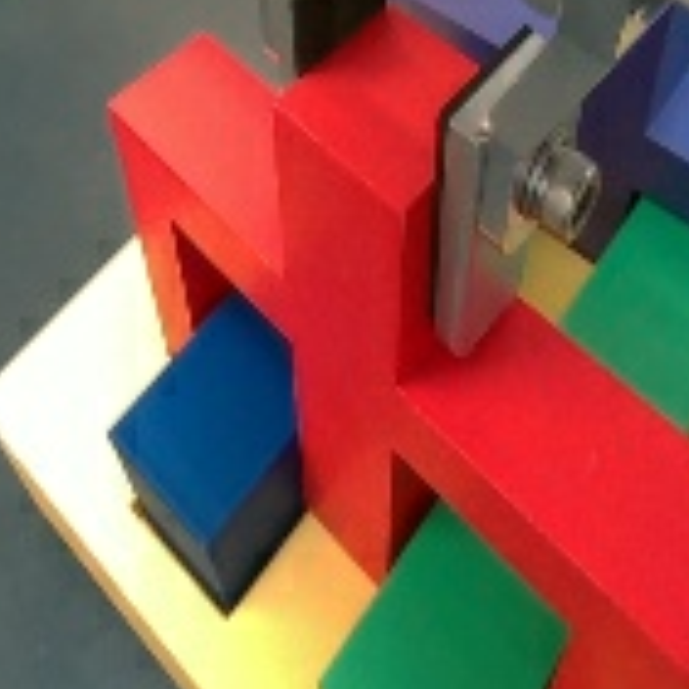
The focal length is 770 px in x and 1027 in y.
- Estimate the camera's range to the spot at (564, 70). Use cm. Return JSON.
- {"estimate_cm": 12.0}
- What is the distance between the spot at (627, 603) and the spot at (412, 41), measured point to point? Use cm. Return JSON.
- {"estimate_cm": 8.4}
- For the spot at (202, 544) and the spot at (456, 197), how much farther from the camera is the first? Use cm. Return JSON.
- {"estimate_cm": 4.8}
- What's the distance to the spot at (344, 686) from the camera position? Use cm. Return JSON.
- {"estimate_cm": 15.2}
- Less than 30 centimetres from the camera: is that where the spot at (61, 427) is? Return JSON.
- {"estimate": true}
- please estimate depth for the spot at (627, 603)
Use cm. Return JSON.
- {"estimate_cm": 11.8}
